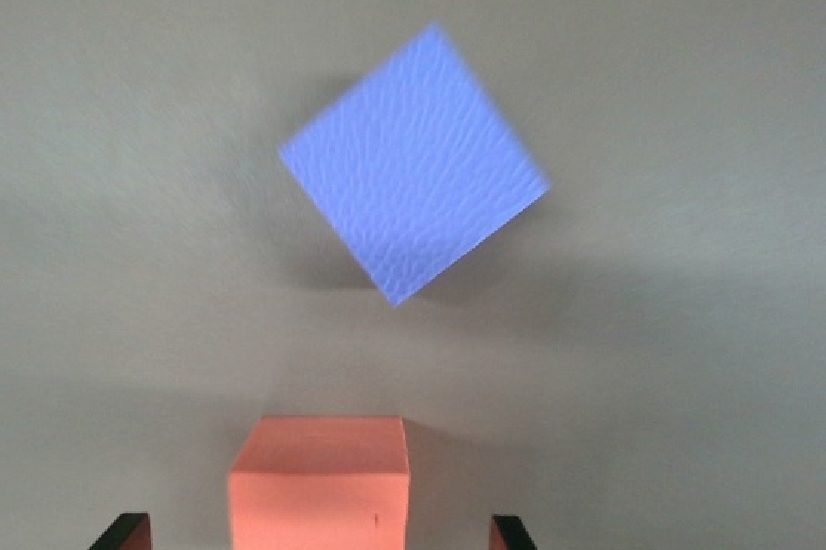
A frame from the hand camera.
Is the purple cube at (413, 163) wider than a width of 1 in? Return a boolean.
True
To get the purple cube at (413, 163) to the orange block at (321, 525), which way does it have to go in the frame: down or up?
Down.
